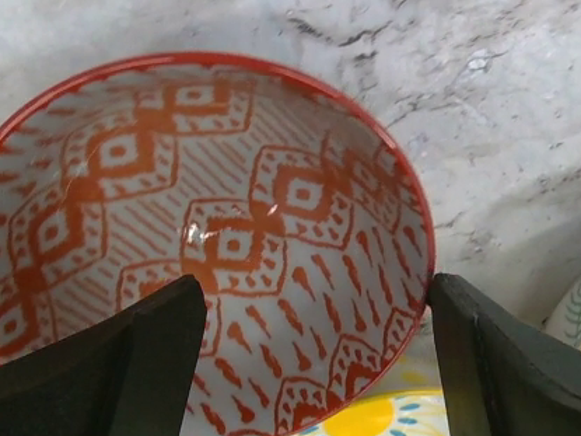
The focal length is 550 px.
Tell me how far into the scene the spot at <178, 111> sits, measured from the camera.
6.0 inches

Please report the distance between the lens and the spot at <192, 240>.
7.0 inches

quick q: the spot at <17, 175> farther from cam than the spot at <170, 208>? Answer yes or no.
no

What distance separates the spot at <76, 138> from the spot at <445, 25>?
4.5 inches

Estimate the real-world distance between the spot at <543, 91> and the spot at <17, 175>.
6.4 inches

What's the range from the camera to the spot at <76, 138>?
5.8 inches

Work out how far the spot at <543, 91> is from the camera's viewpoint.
7.2 inches

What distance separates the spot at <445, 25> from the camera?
6.7 inches

